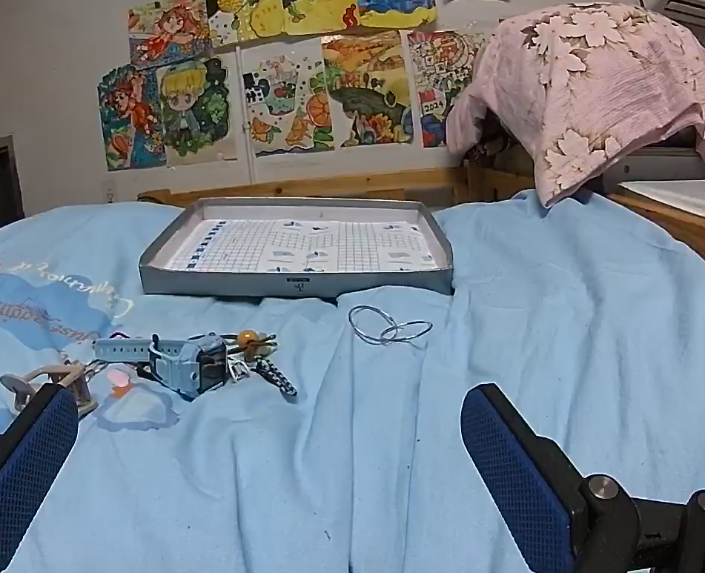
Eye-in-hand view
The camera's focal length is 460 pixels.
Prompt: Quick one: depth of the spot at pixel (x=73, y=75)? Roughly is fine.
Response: 132 centimetres

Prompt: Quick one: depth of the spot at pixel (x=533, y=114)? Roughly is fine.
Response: 66 centimetres

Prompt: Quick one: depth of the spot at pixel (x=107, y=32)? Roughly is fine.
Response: 127 centimetres

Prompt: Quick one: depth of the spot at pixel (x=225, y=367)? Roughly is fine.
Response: 33 centimetres

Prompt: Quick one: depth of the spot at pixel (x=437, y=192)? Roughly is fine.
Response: 139 centimetres

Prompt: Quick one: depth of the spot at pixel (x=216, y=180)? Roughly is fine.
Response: 143 centimetres

